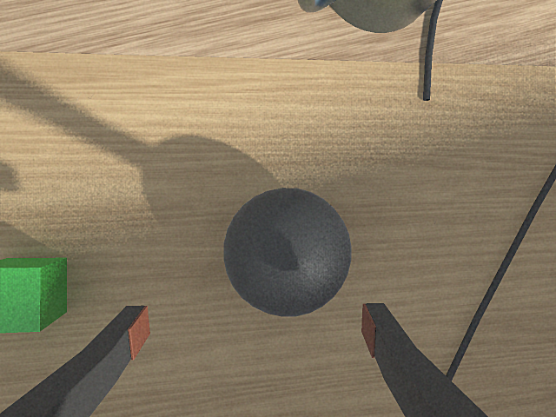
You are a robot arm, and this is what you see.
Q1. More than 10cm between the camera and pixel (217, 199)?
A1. yes

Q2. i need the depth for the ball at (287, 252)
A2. 6.3in

